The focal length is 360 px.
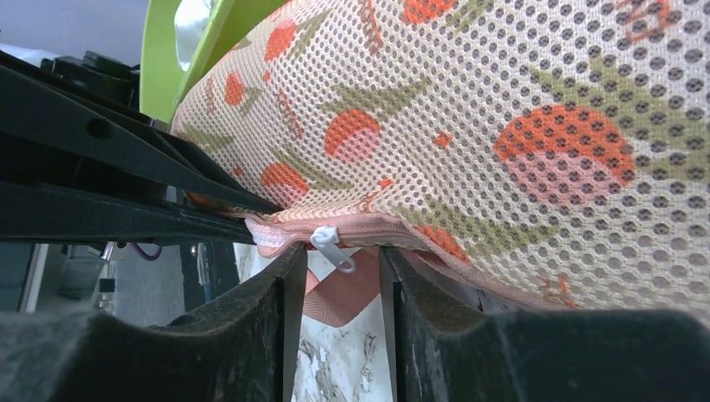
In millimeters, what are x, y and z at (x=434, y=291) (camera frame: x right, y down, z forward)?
(19, 22, 91)

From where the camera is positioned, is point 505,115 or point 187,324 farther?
point 505,115

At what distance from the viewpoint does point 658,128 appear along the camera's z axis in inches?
2.64

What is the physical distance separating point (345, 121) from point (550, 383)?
11.8 cm

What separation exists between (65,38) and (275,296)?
0.760m

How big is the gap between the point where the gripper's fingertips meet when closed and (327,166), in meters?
0.034

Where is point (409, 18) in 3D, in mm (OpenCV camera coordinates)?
(15, -55, 108)

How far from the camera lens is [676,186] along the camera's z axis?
0.067 meters

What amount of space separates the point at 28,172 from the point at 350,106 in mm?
132

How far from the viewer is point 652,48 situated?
0.067m

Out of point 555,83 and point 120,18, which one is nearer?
point 555,83

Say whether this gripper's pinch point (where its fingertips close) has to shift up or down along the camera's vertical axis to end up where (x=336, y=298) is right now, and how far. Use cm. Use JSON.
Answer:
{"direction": "down", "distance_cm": 2.4}

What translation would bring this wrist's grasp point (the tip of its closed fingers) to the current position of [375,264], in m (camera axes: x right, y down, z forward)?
(0.015, 0.008, 0.009)

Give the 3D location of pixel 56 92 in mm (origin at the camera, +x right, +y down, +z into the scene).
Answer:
(-109, -40, 130)

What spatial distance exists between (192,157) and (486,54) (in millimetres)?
153

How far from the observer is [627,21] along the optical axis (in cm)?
7.0

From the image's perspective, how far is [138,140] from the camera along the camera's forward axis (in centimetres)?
14.6

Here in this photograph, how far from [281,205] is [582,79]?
5.12 inches

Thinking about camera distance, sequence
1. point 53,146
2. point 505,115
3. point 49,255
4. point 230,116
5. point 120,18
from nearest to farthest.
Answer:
point 505,115
point 53,146
point 230,116
point 120,18
point 49,255

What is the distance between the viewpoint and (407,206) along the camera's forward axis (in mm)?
118

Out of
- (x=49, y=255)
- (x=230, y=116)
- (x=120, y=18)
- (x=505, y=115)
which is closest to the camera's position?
(x=505, y=115)

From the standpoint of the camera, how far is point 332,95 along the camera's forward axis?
0.450 ft

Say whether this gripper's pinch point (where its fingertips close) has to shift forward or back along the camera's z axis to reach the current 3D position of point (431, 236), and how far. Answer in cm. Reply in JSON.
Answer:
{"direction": "back", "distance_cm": 3.8}

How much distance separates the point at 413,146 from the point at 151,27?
1.423 feet

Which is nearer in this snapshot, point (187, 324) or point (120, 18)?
point (187, 324)

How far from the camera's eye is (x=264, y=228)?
0.525ft

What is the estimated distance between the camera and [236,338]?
0.205 ft
